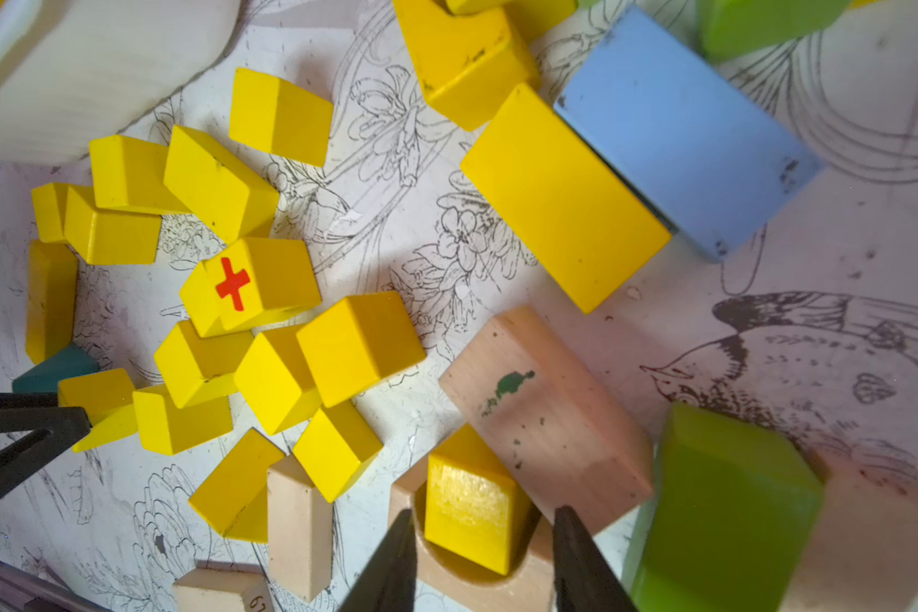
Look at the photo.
gripper-frame vertical shift to the tan arch block at (492, 606) (centimetres) ... down 4
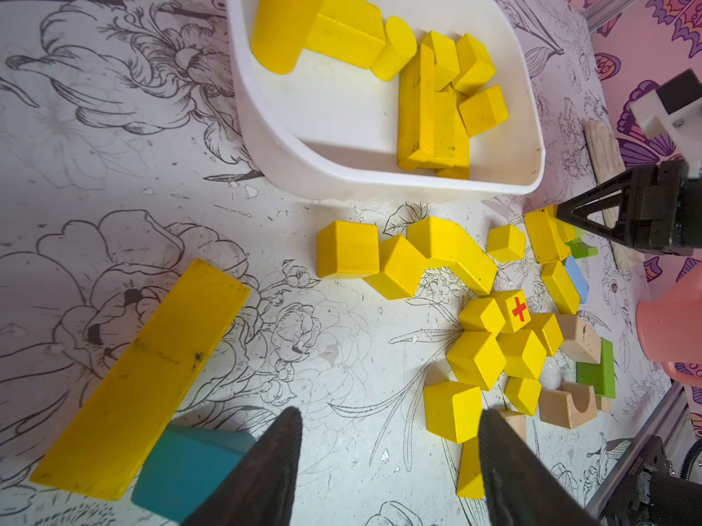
gripper-frame vertical shift to the teal block at (186, 470) (centimetres) ... down 5
